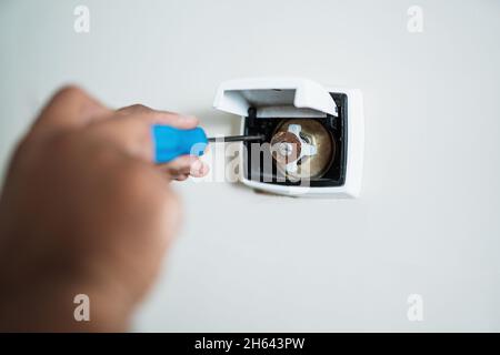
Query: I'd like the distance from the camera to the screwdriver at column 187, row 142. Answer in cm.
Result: ~52.0 centimetres
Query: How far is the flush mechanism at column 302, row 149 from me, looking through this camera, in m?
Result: ~0.578 metres
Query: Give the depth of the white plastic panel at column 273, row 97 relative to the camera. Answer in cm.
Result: ~58.7 centimetres
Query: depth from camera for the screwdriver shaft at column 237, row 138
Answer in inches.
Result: ~23.5 inches
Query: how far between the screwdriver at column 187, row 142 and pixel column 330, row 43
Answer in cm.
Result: ~16.5 centimetres
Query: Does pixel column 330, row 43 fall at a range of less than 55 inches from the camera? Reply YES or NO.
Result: YES
